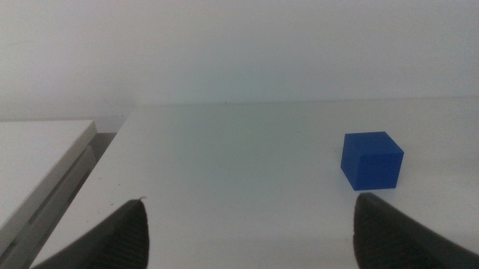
1. Estimate the distance between the camera and the white ledge. I need it in mm. Use a full sentence.
The z-distance from the camera to the white ledge is 468 millimeters.
2. 150 millimeters wide hole, the blue cube pass or not
Yes.
3. What is the depth value of the blue cube in mm? Use a full sentence.
The z-distance from the camera to the blue cube is 381 millimeters.
